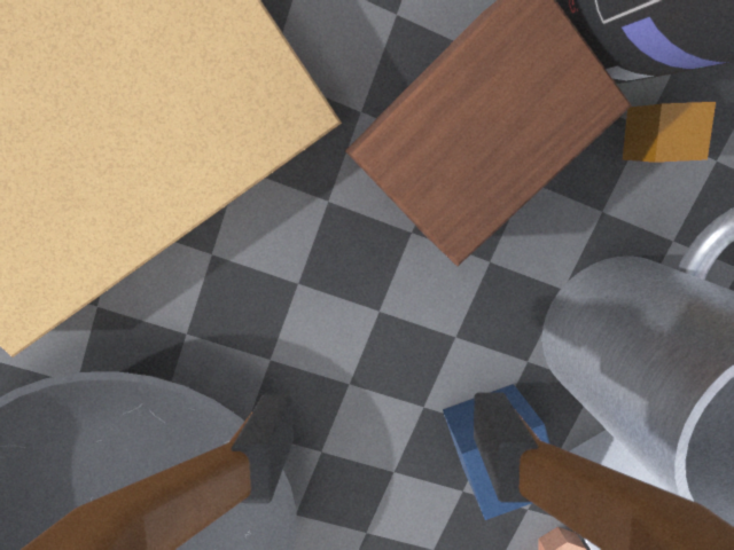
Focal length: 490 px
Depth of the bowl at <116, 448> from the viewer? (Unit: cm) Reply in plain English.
Its depth is about 20.6 centimeters.

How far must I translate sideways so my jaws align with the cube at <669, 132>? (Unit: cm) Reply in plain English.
10.2 centimeters right, roughly.

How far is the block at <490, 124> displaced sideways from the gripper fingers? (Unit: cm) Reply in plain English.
Just about 3.1 centimeters right.

